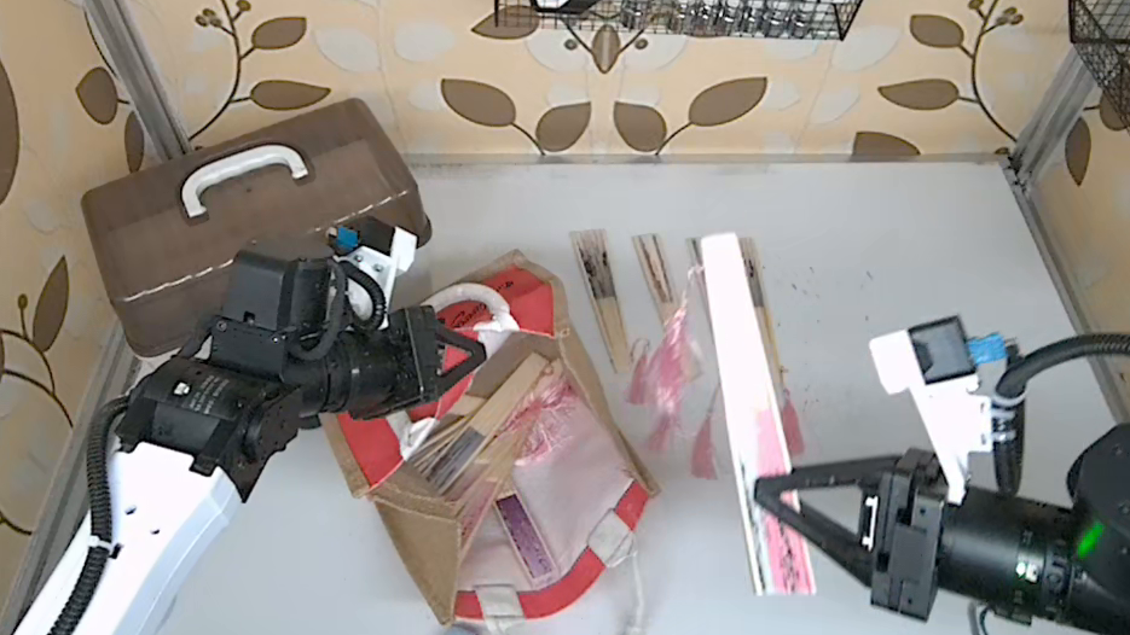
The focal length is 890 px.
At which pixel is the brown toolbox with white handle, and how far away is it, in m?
(174, 231), 0.895 m
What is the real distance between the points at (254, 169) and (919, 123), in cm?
86.5
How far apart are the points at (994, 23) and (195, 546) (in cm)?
104.9
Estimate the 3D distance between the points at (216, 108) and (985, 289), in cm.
101.6
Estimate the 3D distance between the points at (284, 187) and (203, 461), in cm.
47.9
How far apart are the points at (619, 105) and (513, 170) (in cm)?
16.9
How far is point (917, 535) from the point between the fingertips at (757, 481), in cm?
10.7
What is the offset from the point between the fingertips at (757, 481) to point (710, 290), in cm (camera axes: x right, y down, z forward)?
-2.6, -11.1, 0.7
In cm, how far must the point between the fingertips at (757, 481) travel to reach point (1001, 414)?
13.7
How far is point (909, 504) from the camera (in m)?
0.432
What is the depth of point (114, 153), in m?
1.129
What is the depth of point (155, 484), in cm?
47.9
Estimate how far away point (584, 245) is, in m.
1.120
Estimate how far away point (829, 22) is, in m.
0.910
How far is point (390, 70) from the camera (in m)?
1.148
